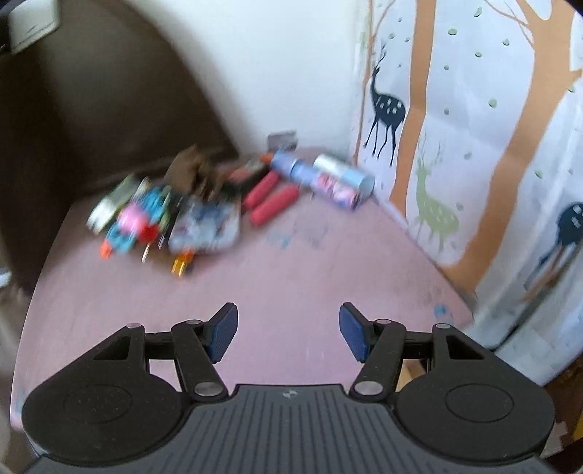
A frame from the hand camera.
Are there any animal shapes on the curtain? Yes, there are animal shapes on it.
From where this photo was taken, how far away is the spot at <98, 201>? 37 centimeters from the camera.
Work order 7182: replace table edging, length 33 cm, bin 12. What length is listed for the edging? 33 cm
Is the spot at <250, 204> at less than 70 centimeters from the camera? Yep
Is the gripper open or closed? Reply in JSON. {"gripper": "open"}
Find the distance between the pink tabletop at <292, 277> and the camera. Approximately 25 centimeters.
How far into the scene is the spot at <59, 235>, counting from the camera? Estimated at 31 centimeters.
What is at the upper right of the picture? It is a white curtain or cloth printed with brown tree trunks and animals.
